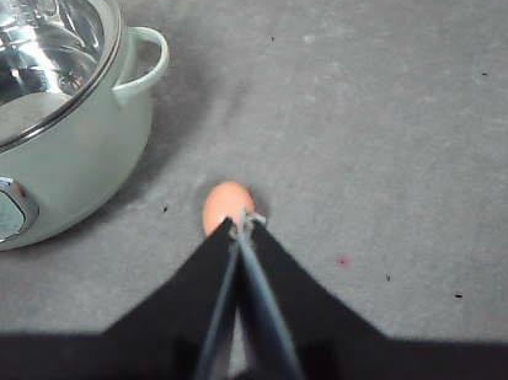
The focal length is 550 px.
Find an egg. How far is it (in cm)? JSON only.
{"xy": [229, 198], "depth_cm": 44.6}
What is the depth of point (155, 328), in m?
0.08
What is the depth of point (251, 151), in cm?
52.1
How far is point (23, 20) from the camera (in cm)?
50.1
